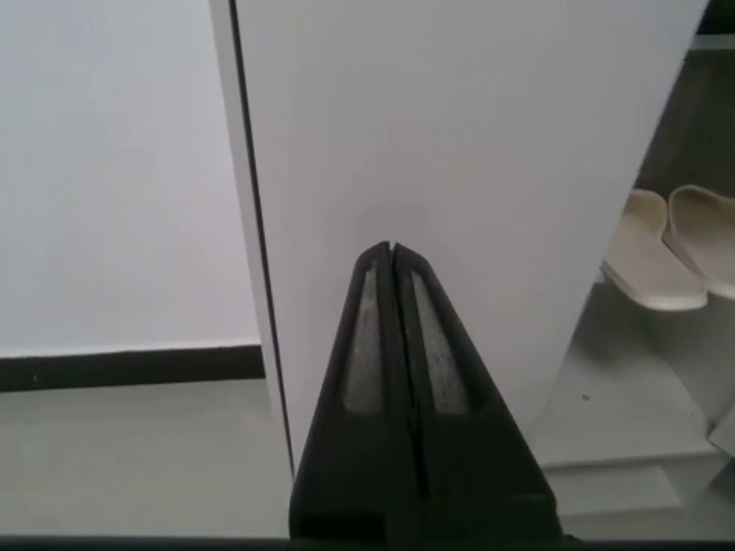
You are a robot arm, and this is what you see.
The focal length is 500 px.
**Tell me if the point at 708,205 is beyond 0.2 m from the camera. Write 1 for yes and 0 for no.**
1

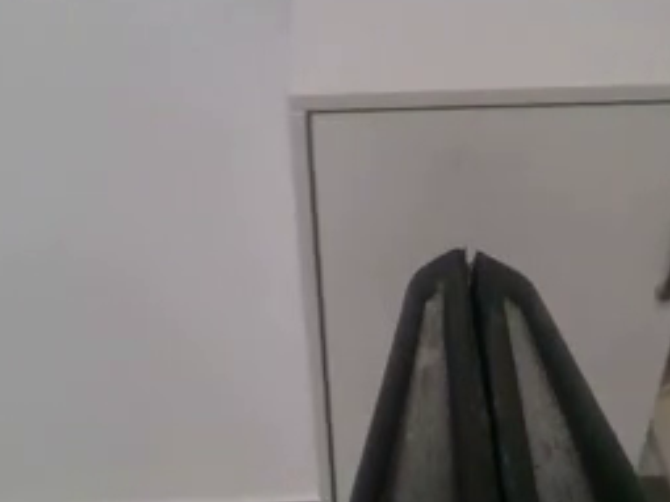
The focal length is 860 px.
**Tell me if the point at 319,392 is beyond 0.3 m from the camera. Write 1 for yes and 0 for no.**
1

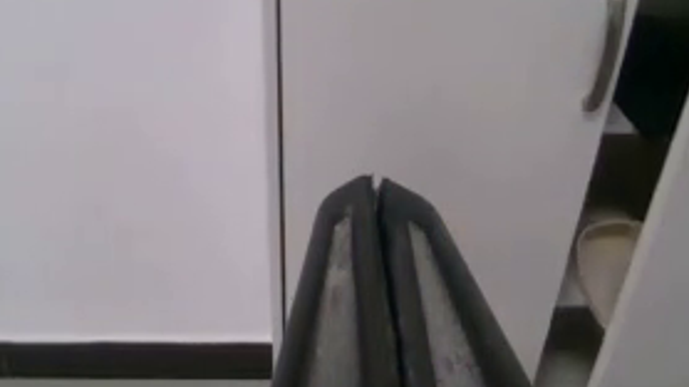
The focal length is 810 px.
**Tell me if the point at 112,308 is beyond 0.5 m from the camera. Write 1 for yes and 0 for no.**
1

